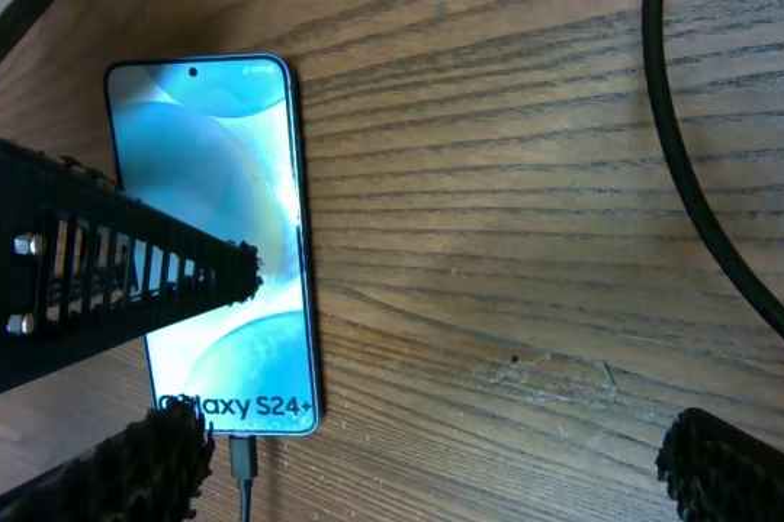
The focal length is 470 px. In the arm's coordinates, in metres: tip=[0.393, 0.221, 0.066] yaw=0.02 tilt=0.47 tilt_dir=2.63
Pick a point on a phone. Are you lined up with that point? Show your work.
Phone: pixel (201, 109)
Spot straight below the gripper: (534, 321)
Error right in the image: about -0.130 m
Error up in the image: about 0.074 m
Image right, in the arm's axes = (cos(yaw), sin(yaw)) = (cos(0.02), sin(0.02)) = (1.000, 0.020)
Image up, in the arm's axes = (-sin(yaw), cos(yaw)) = (-0.020, 1.000)
Move = error right * image right + error up * image up = -0.130 * (1.000, 0.020) + 0.074 * (-0.020, 1.000) = (-0.131, 0.071) m
New position = tip + move = (0.393, 0.221) + (-0.131, 0.071) = (0.262, 0.292) m
Distance to move = sqrt((-0.131)^2 + 0.071^2) = 0.149 m
Lined up (within 0.02 m)? 0.149 >= 0.02, so no
